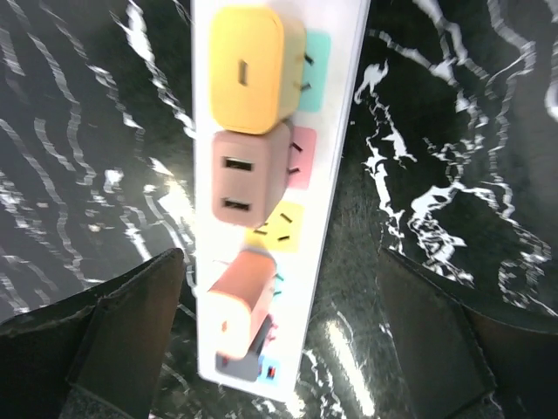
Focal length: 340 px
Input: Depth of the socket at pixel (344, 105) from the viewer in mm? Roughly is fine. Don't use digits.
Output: one hundred sixty-one millimetres
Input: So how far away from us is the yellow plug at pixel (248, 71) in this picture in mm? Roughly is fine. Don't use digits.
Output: one hundred twenty-one millimetres
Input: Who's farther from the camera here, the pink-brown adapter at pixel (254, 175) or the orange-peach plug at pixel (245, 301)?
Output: the orange-peach plug
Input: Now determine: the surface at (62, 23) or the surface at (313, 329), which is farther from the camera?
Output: the surface at (313, 329)
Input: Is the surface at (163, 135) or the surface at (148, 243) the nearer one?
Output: the surface at (163, 135)
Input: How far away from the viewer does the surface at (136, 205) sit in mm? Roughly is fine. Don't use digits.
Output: two hundred fifty-four millimetres
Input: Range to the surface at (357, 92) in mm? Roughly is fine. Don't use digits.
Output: one hundred eighty-three millimetres
